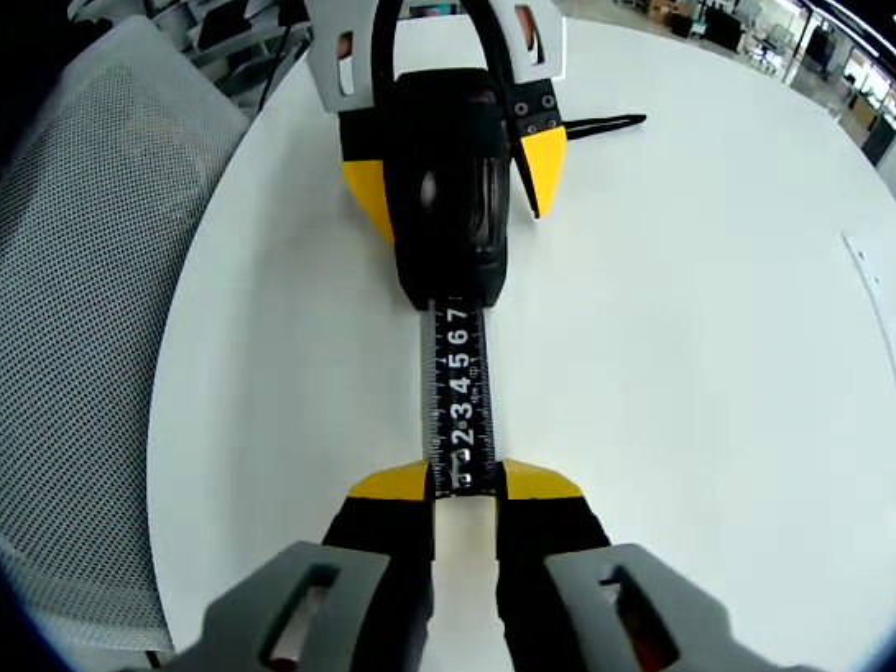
the black tape measure at (459, 391) real width (cm):
2.1
